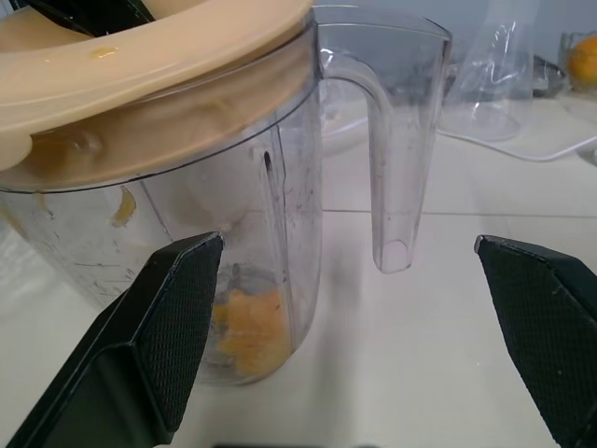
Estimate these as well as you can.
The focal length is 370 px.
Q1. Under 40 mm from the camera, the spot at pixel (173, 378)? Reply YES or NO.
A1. NO

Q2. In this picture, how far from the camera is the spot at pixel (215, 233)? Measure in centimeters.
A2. Roughly 10 cm.

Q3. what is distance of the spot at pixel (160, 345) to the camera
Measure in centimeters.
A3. About 6 cm from the camera.

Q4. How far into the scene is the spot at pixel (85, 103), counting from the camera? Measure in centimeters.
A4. The camera is 8 cm from the spot at pixel (85, 103).

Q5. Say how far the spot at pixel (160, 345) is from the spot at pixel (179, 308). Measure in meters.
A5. Approximately 0.01 m.

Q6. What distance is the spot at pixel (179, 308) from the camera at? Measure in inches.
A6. Close to 3 in.

